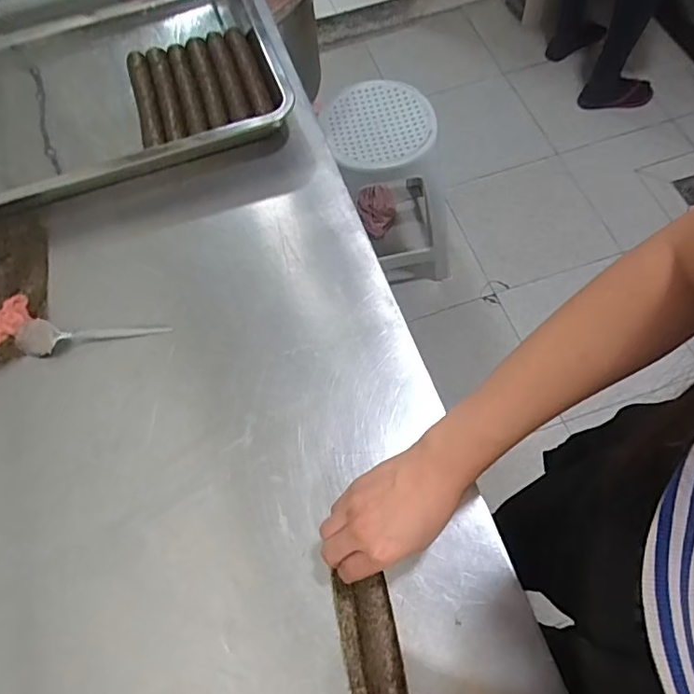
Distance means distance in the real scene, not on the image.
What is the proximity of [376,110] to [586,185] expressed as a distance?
0.822 meters

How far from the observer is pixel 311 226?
0.609 metres

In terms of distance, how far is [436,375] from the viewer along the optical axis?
1456 millimetres

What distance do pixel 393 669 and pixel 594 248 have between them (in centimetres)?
142.3

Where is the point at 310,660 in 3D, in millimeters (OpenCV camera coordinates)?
(-30, 255, 424)

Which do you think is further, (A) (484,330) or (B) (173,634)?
(A) (484,330)

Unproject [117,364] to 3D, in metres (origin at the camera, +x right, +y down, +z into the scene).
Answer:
(-0.239, 0.018, 0.544)

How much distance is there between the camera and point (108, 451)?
50.2 centimetres

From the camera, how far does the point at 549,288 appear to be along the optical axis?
148.1 cm

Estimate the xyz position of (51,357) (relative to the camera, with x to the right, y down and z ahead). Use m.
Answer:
(-0.312, 0.011, 0.552)

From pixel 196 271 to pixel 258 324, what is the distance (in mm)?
102

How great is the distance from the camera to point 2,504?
48.7 centimetres

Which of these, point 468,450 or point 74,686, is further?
point 74,686

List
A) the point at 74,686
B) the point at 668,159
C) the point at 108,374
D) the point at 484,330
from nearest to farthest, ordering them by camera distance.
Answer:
the point at 74,686 → the point at 108,374 → the point at 484,330 → the point at 668,159

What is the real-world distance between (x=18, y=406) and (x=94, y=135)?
0.383 metres

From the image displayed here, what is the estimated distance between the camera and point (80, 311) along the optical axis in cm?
58.3

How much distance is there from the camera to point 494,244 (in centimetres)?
155.7

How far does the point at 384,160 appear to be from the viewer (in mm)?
1162

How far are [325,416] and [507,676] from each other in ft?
0.858

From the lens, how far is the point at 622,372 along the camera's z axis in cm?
35.0

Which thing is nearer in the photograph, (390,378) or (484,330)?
(390,378)

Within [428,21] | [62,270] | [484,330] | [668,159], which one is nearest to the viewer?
[62,270]

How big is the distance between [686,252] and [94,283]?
0.569 metres
